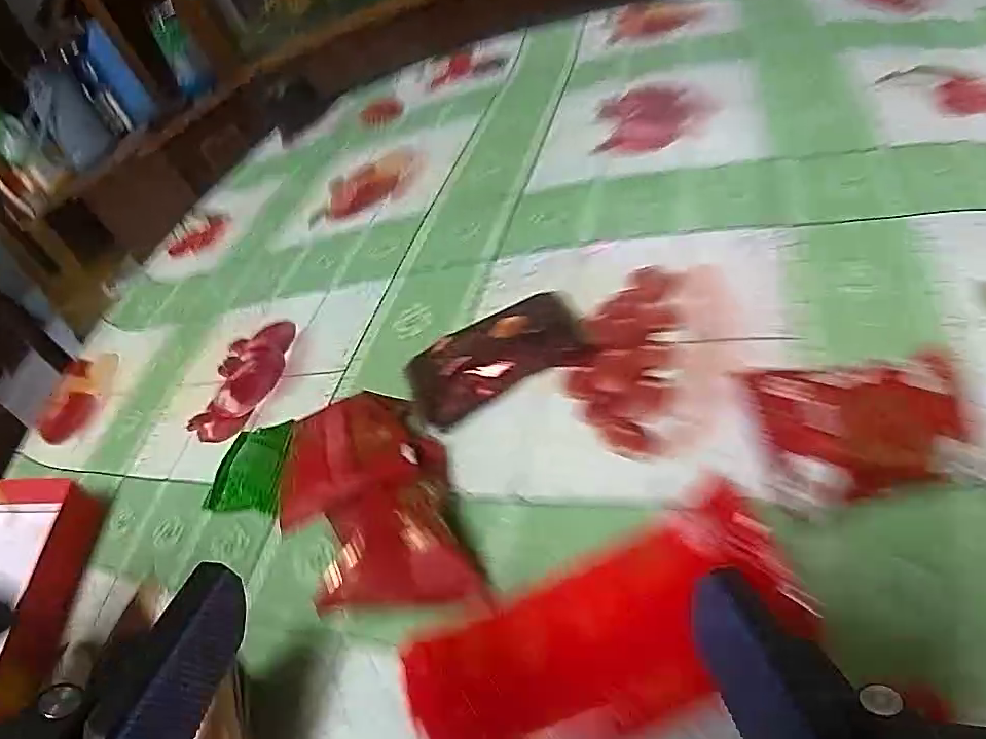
Which is farther away in this picture, the small green sachet at (250, 471) or the blurred flat red packet at (572, 666)?
Answer: small green sachet
How long is the dark brown chocolate bar at (500, 358), measured along its longest visible side? I need it in cm. Leave out the unit.
Answer: 7.4
What's the straight distance from the small green sachet at (250, 471) over to the blurred flat red packet at (572, 666)? I need it in cm. Leave out the unit.
Answer: 17.0
